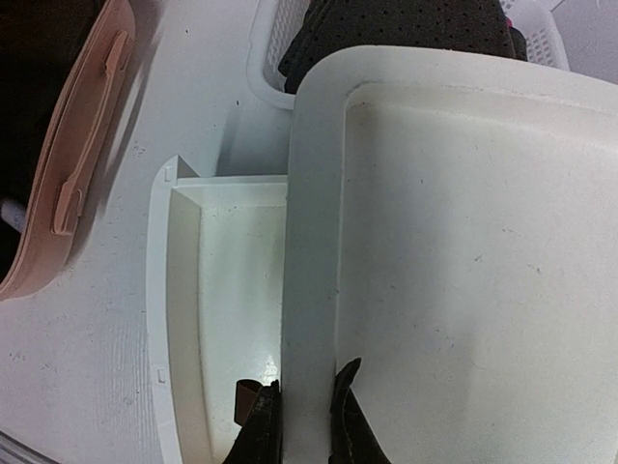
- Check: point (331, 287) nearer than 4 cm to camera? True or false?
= False
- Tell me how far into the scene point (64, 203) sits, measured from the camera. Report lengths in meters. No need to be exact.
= 0.25
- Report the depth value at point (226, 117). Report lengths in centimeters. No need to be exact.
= 34
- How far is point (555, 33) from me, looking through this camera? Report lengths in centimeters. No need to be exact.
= 27
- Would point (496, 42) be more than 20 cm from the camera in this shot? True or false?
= True
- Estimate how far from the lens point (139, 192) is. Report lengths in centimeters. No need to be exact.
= 33
